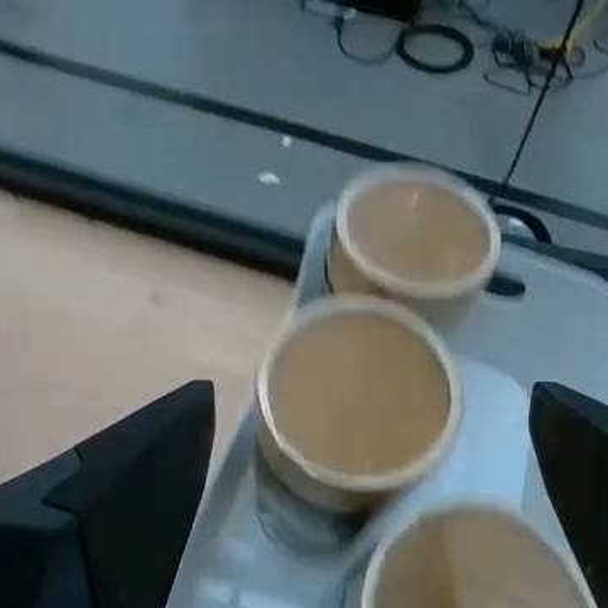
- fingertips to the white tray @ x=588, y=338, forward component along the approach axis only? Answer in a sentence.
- To be level with the white tray @ x=588, y=338, the gripper must still advance 0.120m.
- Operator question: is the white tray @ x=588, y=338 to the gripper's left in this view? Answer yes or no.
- no
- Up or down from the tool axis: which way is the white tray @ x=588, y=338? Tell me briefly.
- You'd move down.
